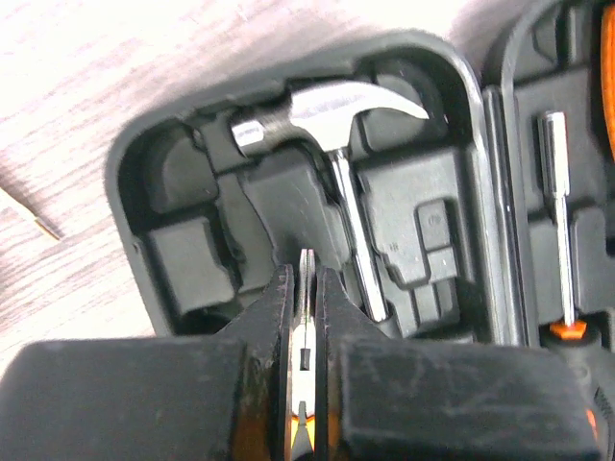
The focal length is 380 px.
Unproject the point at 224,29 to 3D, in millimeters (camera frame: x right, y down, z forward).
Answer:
(-35, -84, 156)

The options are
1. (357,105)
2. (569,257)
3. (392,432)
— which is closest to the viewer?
(392,432)

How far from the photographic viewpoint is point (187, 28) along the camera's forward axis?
0.15 metres

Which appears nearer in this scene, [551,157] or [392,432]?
[392,432]

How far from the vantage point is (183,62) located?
0.16 metres

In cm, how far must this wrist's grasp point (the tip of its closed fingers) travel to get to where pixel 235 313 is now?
4.9

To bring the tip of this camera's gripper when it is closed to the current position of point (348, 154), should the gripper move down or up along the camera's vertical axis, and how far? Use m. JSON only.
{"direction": "up", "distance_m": 0.049}

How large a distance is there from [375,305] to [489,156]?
0.08m

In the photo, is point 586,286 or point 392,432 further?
point 586,286

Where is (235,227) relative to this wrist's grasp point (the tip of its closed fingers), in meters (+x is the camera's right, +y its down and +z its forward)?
(-0.030, -0.019, 0.019)

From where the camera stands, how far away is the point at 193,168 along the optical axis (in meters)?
0.17

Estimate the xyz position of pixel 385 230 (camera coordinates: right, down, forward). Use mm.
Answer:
(33, -1, 160)

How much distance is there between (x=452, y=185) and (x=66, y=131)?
0.17 meters

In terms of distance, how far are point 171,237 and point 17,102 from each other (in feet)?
0.30

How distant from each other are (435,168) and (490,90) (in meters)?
0.03

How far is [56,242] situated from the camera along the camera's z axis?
182 millimetres

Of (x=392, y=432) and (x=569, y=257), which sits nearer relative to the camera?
(x=392, y=432)

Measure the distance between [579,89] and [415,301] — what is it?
0.385 feet

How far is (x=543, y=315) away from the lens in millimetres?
177

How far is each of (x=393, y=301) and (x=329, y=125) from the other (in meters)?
0.09

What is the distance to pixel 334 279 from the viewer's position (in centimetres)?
12.8

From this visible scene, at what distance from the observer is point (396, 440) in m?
0.03

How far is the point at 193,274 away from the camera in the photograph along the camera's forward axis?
16.0 cm

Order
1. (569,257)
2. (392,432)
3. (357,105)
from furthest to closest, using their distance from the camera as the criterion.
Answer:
(569,257)
(357,105)
(392,432)

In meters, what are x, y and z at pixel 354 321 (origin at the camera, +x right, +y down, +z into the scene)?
(0.011, 0.022, 0.091)

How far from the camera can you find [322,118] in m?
0.15

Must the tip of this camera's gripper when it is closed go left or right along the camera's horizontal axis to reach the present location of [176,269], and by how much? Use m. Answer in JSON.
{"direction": "left", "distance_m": 0.053}
